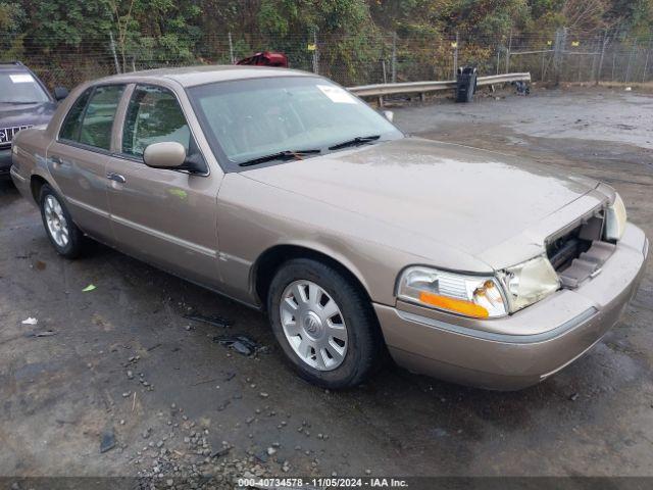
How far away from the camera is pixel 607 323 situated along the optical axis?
2727 millimetres

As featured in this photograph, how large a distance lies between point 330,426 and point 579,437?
1233 millimetres

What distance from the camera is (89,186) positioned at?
4312 mm

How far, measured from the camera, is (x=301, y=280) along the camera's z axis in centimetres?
297

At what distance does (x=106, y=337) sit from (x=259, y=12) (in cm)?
1450

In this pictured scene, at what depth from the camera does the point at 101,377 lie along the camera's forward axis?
3.31 meters

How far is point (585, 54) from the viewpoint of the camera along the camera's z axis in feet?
76.4

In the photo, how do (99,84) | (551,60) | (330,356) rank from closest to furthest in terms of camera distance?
(330,356), (99,84), (551,60)

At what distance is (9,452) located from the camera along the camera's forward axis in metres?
2.72

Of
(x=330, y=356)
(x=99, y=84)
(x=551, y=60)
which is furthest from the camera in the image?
(x=551, y=60)

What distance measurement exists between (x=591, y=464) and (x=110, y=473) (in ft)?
7.34

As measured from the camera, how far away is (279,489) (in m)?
2.46

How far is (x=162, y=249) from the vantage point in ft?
12.4

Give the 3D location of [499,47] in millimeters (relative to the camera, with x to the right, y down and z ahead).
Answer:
(7109, -8116, 22516)

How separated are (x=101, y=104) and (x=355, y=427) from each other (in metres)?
3.20

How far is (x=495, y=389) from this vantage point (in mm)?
2553

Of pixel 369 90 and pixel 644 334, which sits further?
pixel 369 90

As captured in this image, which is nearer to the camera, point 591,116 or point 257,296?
point 257,296

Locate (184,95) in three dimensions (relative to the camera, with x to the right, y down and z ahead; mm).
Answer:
(-928, -974, 3570)

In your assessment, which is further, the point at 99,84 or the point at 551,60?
the point at 551,60

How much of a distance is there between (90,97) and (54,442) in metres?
2.88

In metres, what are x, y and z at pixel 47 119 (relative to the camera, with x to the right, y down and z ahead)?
(-4.07, -1.82, 7.99)

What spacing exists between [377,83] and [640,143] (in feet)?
32.3
